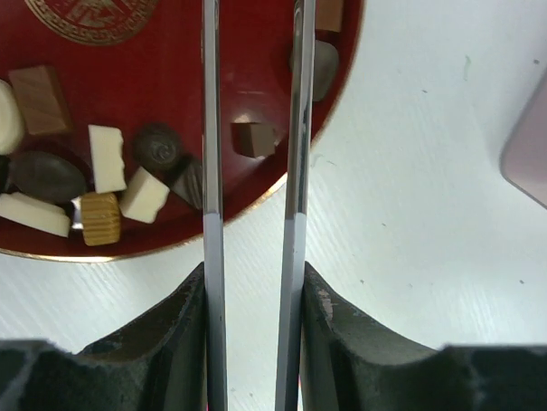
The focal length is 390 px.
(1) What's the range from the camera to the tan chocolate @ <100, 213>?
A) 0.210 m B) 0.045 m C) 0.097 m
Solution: A
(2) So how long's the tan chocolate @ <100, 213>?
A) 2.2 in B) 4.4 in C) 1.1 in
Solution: C
